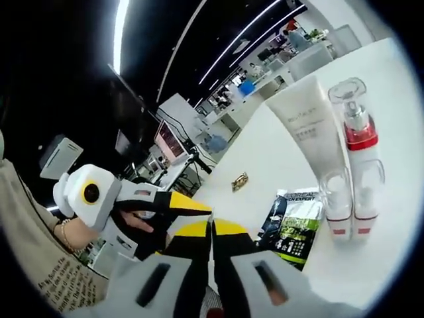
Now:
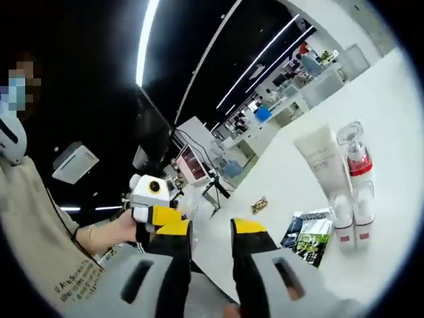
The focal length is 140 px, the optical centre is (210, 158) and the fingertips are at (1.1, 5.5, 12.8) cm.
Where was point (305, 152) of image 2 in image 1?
[285, 114]
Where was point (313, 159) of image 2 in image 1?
[295, 125]
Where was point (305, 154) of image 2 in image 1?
[284, 117]
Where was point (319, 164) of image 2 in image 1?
[305, 132]
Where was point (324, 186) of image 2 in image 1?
[313, 163]
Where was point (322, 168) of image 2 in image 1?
[309, 138]
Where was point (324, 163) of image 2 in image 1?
[311, 130]
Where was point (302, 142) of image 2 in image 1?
[280, 100]
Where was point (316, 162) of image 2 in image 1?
[300, 129]
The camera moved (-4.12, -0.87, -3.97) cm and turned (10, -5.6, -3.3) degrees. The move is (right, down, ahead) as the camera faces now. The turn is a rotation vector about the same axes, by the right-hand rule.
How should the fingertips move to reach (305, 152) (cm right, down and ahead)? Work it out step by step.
Match in image 1: (285, 114)
Lens distortion: too large to triangulate
Depth ≈ 15.2 cm
Right of the camera ≈ 12.4 cm
Down from the camera ≈ -0.8 cm
From the fingertips = (right, down, depth) - fingertips = (12.4, -0.8, 15.2) - (1.1, 5.5, 12.8) = (11.3, -6.3, 2.4) cm
Would closing now pinch that exact spot? no
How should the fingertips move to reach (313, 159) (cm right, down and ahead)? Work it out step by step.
Match in image 1: (295, 125)
Lens distortion: too large to triangulate
Depth ≈ 14.7 cm
Right of the camera ≈ 13.3 cm
Down from the camera ≈ 0.1 cm
From the fingertips = (right, down, depth) - fingertips = (13.3, 0.1, 14.7) - (1.1, 5.5, 12.8) = (12.2, -5.4, 1.9) cm
Would closing now pinch that exact spot? no
